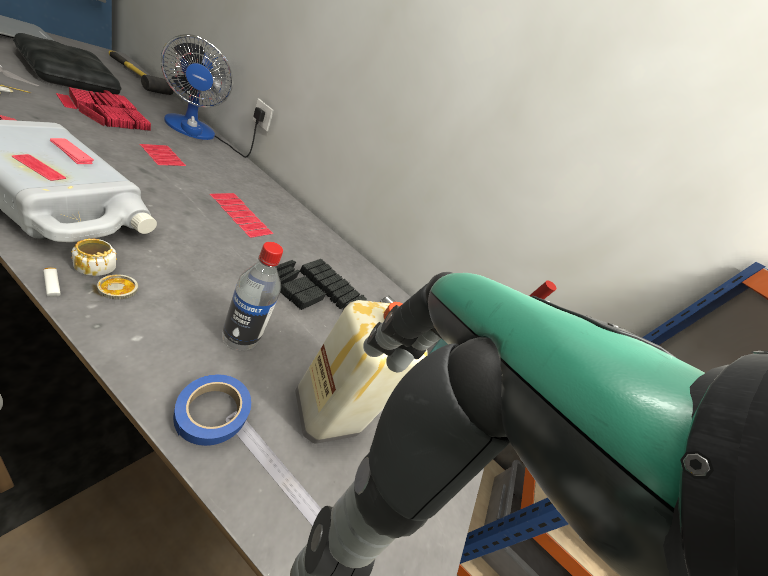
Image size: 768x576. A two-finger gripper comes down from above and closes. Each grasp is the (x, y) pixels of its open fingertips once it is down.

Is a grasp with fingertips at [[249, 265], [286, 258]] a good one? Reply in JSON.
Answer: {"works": true}

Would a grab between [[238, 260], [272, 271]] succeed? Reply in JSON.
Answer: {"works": false, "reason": "slips"}

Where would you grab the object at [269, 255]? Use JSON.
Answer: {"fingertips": [[251, 256], [283, 267]]}

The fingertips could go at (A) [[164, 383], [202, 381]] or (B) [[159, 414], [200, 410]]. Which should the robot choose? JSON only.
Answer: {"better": "B", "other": "finger_hits_object"}

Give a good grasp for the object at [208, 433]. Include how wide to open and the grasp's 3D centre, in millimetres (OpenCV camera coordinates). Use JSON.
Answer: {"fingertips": [[168, 403], [197, 407]], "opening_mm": 42, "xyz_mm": [-328, 193, 503]}

